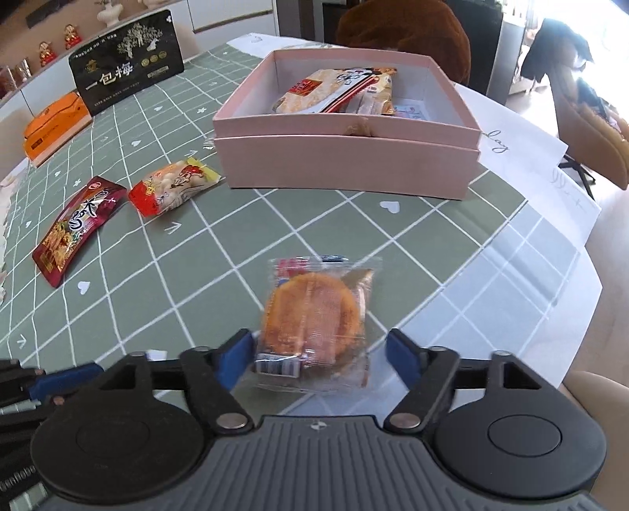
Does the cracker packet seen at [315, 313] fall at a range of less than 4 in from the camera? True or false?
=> false
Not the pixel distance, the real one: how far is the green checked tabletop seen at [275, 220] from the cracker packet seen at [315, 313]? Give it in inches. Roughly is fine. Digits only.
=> 4
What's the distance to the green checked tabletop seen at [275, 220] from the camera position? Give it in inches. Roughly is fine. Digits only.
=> 8
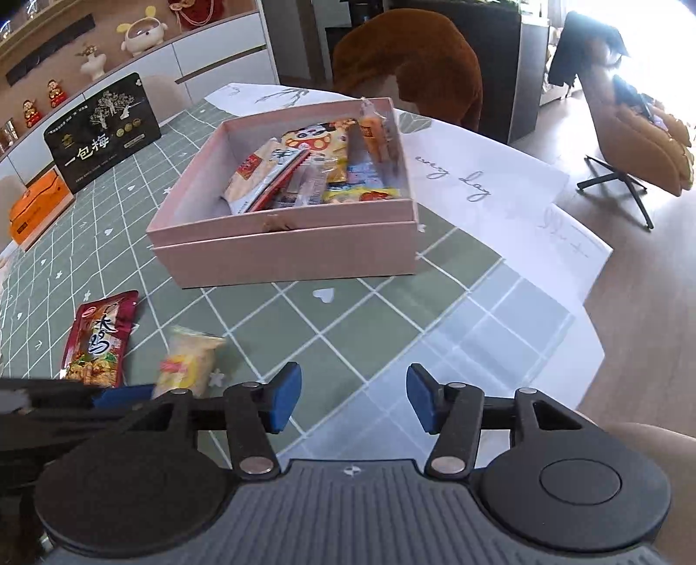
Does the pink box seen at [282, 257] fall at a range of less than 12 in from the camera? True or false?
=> true
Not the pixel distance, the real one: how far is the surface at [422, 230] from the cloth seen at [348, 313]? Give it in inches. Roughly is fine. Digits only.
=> 4
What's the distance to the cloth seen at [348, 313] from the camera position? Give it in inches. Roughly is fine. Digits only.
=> 9
